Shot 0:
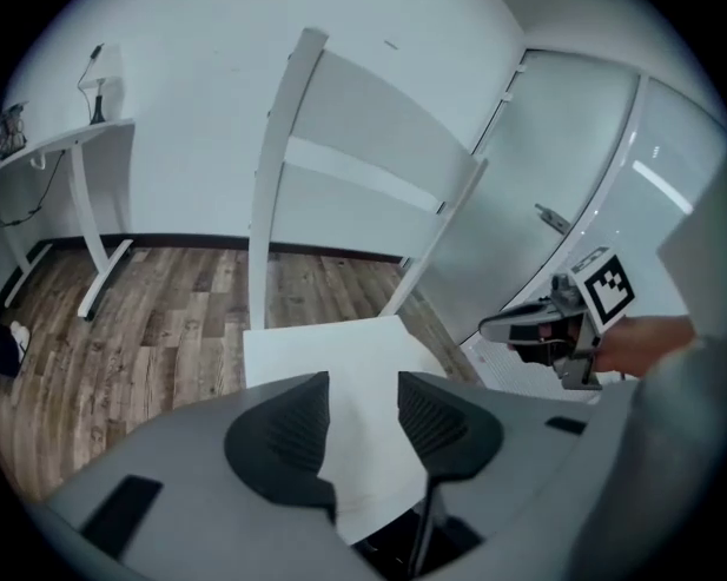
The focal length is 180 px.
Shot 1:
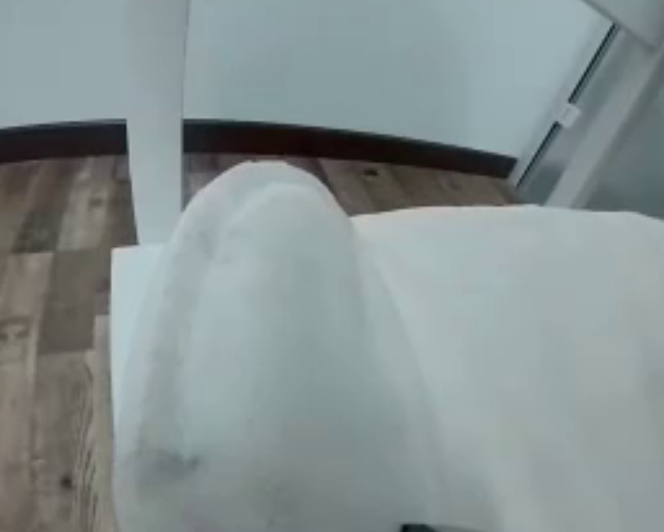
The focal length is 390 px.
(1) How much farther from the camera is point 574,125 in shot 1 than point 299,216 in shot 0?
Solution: 1081 mm
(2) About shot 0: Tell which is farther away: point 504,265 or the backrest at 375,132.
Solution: point 504,265
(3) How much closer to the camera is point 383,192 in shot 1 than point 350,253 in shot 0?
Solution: 263 mm
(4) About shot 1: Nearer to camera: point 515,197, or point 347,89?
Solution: point 347,89
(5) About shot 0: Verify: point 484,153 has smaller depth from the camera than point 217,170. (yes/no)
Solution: no
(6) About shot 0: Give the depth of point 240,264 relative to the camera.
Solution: about 1009 mm
